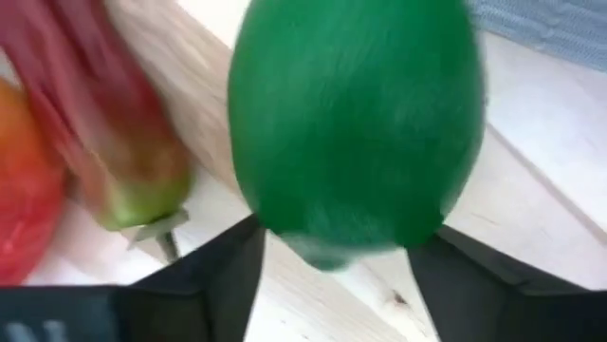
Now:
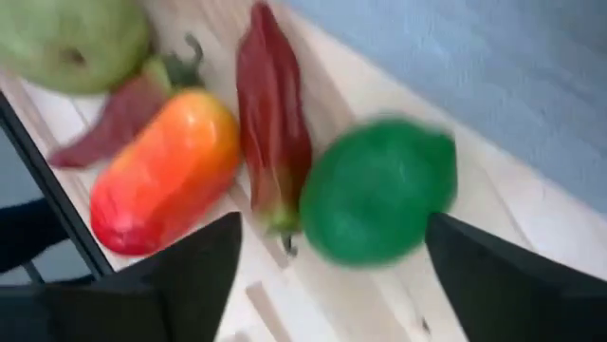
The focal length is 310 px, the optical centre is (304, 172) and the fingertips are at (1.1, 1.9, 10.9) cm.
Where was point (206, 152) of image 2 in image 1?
out of view
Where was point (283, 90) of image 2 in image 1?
[62, 13]
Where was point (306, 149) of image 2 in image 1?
[148, 98]
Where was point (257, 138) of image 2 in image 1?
[48, 98]
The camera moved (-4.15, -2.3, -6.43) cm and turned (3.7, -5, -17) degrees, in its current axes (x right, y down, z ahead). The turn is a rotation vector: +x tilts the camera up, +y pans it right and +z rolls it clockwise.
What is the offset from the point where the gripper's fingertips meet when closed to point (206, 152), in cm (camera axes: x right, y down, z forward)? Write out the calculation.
Match in image 1: out of view, so can't triangulate
Depth ≈ 17.2 cm
Right of the camera = (x − centre x) × depth / focal length = (206 − 304) × 17.2 / 310 = -5.4 cm
Down from the camera = (y − centre y) × depth / focal length = (152 − 172) × 17.2 / 310 = -1.1 cm
From the fingertips = (right, down, depth) − fingertips = (-5.4, -1.1, 17.2) − (1.1, 1.9, 10.9) = (-6.5, -3.0, 6.3) cm
Between the fingers? no
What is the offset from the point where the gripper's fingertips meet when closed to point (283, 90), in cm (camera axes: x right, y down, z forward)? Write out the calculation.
Match in image 1: (62, 13)
Lens distortion: small
With the camera's turn undone = (62, 13) rotated by (-3.7, 5, 17) degrees = (158, -9)
Shift in x = 158 − 283 = -125 px
Pixels from centre = 158 − 304 = -146 px
Depth = (focal length × move right − pixels from centre × move ahead) / shift = (310 × (-4.15) − (-146) × (-6.43)) / (-125) = (-1286.5 − 938.78) / (-125) = -2225.28 / (-125) = 17.8 cm
Right of the camera = (x − centre x) × depth / focal length = (283 − 304) × 17.8 / 310 = -1.2 cm
Down from the camera = (y − centre y) × depth / focal length = (90 − 172) × 17.8 / 310 = -4.7 cm
From the fingertips = (right, down, depth) − fingertips = (-1.2, -4.7, 17.8) − (1.1, 1.9, 10.9) = (-2.3, -6.6, 6.9) cm
Between the fingers? no
